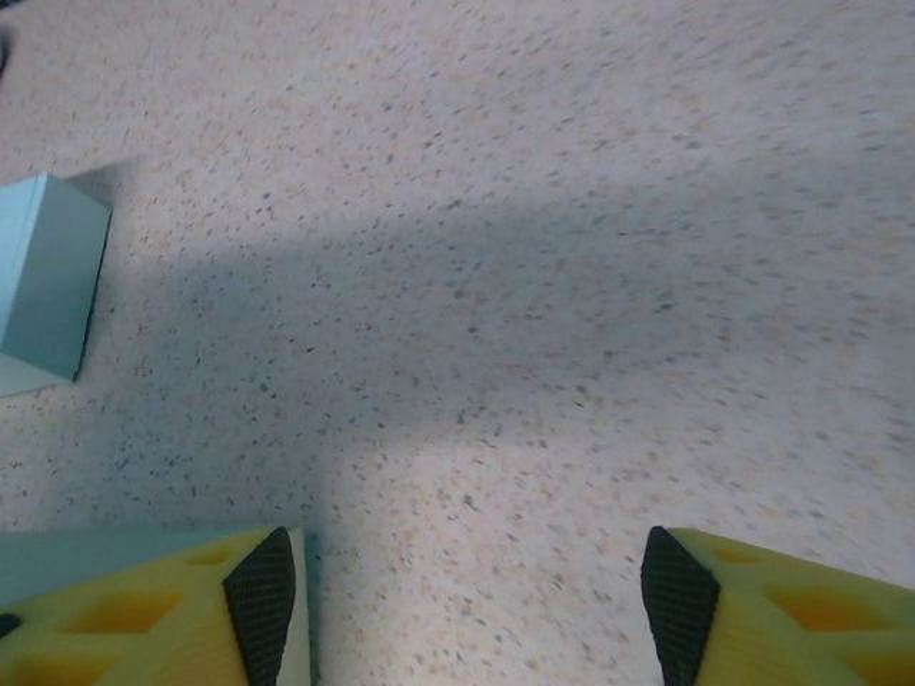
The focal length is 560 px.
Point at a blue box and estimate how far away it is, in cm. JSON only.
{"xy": [50, 279], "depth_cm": 29.1}
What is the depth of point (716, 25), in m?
0.233
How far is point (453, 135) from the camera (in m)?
0.263
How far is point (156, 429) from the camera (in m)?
0.272
